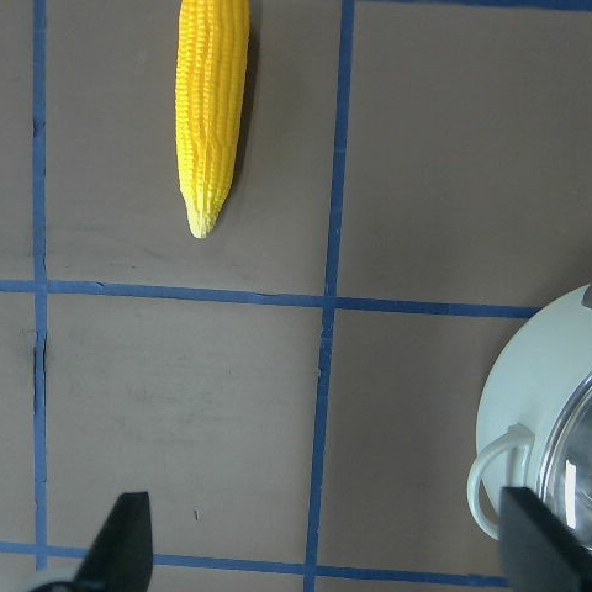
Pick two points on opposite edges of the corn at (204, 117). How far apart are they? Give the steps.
Physical size ≈ 4.6 cm
Edge pixels: (176, 116), (239, 119)
Size in pixels = sqrt((239 - 176)^2 + (119 - 116)^2) = 63 px
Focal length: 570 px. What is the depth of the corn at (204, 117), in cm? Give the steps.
Distance = focal length * physical size / size in pixels = 570 * 4.6 / 63 = 41.6 cm
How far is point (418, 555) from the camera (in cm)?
49.4
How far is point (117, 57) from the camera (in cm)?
45.0
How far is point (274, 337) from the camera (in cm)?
47.4
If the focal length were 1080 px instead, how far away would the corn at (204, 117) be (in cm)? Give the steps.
Distance = focal length * physical size / size in pixels = 1080 * 4.6 / 63 = 78.9 cm
